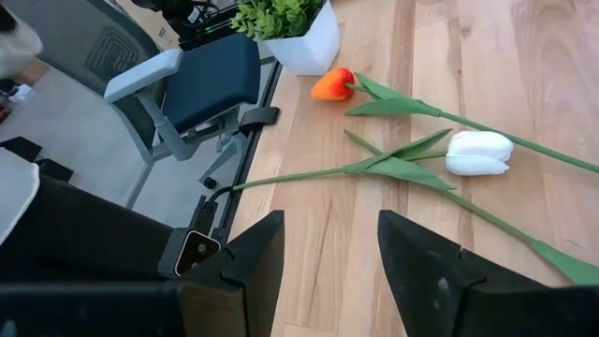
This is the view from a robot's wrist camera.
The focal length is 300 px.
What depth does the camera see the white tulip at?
Depth: 22.5cm.
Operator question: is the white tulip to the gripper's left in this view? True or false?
false
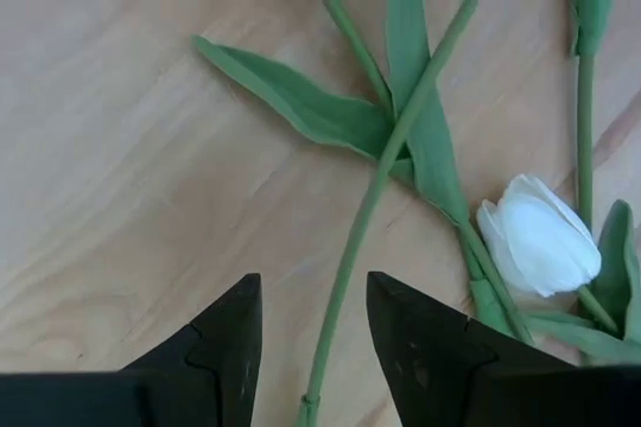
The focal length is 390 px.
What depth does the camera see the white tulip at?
Depth: 12.9cm.
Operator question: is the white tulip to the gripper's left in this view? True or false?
false
